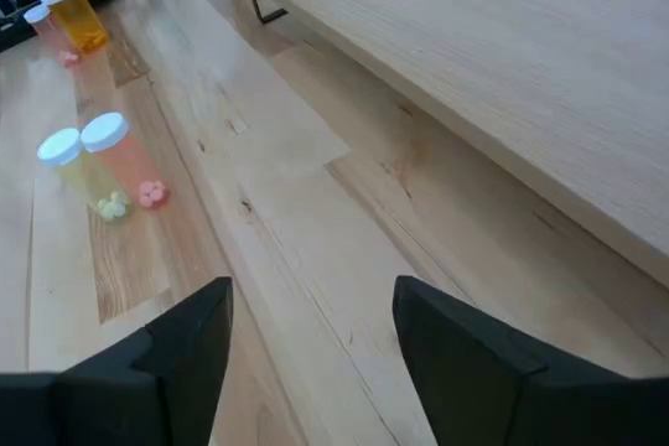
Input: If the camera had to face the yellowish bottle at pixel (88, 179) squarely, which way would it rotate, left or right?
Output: left
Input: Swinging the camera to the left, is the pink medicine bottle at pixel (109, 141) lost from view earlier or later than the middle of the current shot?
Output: later
